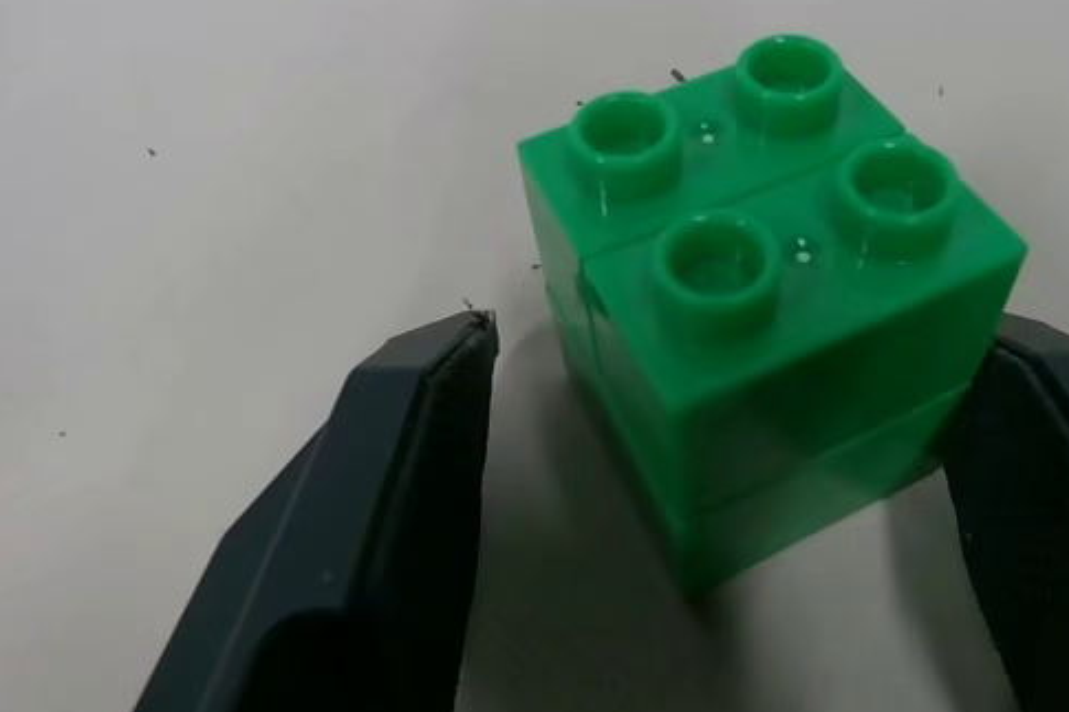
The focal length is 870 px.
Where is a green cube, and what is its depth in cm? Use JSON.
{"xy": [779, 281], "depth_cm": 6.9}
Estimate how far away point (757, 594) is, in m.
0.089
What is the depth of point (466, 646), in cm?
8.3
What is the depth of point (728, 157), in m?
0.081
